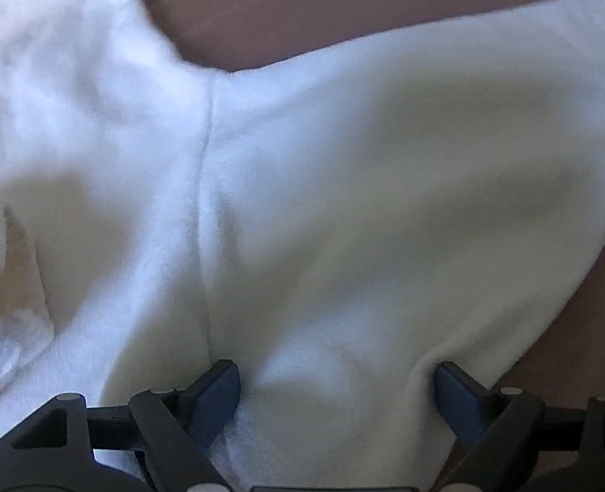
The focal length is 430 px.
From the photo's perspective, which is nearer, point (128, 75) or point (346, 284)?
point (346, 284)

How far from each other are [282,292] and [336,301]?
20 millimetres

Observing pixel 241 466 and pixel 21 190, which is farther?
pixel 21 190

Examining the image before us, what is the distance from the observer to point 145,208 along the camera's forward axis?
175 millimetres

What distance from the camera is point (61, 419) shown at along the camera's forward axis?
86 mm

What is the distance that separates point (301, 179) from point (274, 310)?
5.5 cm

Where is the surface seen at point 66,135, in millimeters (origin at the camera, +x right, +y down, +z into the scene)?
(-127, -62, 203)

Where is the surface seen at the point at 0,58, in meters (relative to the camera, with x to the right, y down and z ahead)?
(-0.233, -0.151, 0.248)

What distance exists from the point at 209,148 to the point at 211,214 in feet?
0.127

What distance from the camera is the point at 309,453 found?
129mm

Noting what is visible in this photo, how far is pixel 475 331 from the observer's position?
14.2 centimetres

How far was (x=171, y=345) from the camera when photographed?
14.5cm

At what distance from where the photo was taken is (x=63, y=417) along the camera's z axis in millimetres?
86

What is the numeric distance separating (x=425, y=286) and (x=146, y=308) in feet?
0.336

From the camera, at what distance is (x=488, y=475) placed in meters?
0.062

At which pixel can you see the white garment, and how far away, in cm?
(327, 190), 17.2 cm

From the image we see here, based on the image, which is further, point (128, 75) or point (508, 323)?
point (128, 75)

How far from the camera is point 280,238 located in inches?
6.42
